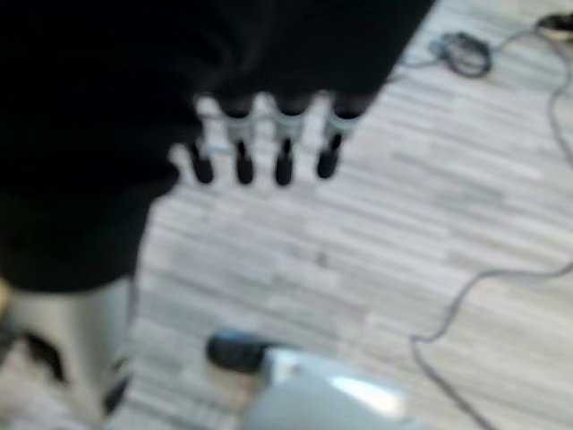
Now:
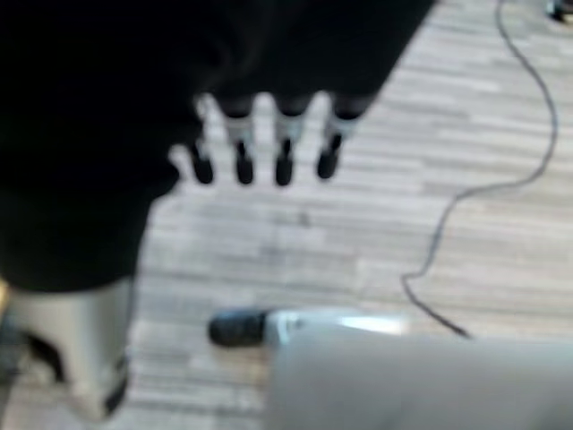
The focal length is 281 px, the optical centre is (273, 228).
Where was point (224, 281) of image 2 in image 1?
[233, 301]
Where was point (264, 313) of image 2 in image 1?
[265, 345]
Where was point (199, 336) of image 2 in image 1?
[196, 349]
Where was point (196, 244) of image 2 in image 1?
[215, 259]
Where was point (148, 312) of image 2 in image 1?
[155, 313]
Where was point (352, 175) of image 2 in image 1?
[377, 227]
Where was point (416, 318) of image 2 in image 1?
[417, 388]
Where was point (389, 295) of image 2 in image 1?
[392, 356]
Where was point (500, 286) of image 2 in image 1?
[509, 375]
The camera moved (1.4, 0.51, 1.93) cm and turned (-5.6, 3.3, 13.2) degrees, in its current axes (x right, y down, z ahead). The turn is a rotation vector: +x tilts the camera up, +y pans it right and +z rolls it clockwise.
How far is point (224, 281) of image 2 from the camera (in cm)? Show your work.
Match in image 1: (233, 301)
Lens distortion: small
With the camera's turn undone = (233, 301) rotated by (5.6, -3.3, -13.2) degrees = (232, 282)
Parallax in x = 232 - 224 = 8 px, too small to triangulate
Depth by eye ≈ 59.0 cm
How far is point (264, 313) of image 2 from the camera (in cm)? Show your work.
Match in image 1: (265, 345)
Lens distortion: small
With the camera's turn undone = (265, 345) rotated by (5.6, -3.3, -13.2) degrees = (272, 315)
Parallax in x = 272 - 264 = 8 px, too small to triangulate
Depth by eye ≈ 54.8 cm
